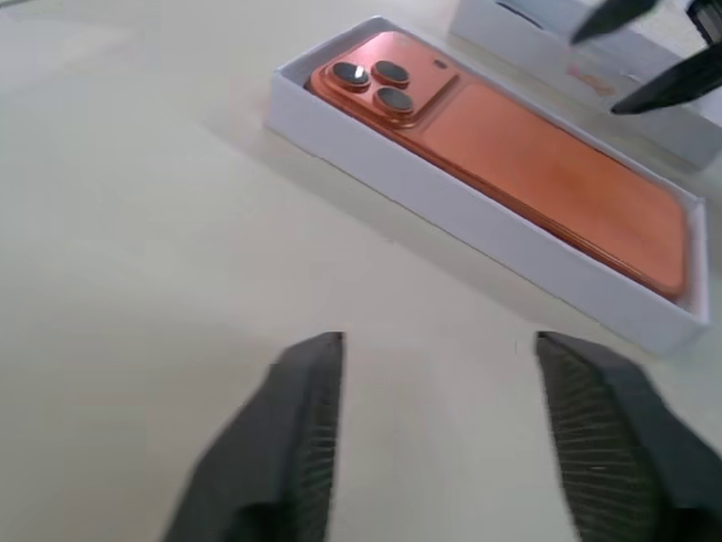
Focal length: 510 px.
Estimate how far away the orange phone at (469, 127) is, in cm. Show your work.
Physical span: about 15.8 cm
Endpoints: (345, 54), (685, 254)
Span in pixels = sqrt((685 - 345)^2 + (254 - 54)^2) = 394 px
Depth = focal length * physical span / span in pixels = 510 * 15.8 / 394 = 20.5 cm
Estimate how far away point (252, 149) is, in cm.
19.4
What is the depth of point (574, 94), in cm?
32.5
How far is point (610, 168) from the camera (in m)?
0.226
